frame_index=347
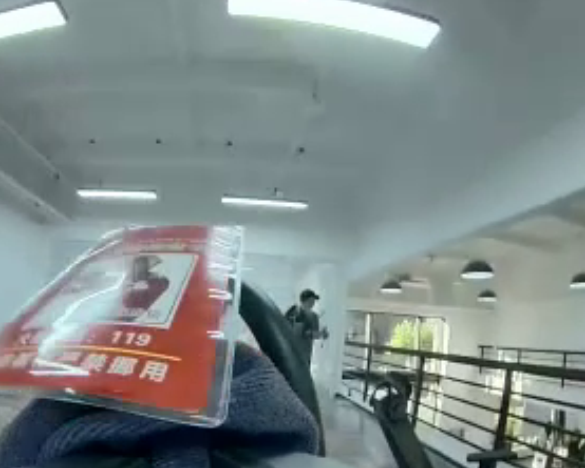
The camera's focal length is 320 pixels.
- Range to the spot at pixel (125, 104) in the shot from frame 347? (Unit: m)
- 3.68 m
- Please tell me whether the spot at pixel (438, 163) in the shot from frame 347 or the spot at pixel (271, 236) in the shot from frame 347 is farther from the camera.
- the spot at pixel (271, 236) in the shot from frame 347
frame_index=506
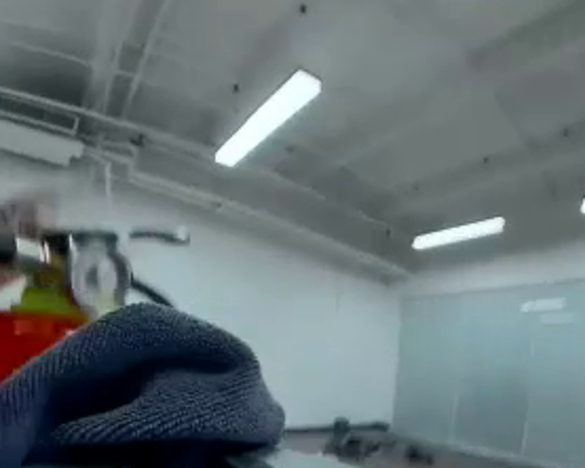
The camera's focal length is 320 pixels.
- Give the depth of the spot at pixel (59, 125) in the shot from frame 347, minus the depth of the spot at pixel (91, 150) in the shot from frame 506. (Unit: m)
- 0.77 m
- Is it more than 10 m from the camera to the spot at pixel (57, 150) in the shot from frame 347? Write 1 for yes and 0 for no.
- 0
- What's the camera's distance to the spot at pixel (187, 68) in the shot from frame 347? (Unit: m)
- 3.33 m
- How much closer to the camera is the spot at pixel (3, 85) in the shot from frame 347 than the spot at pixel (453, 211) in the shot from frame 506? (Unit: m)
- 2.71 m
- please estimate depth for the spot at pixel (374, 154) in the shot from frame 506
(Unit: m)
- 4.43 m
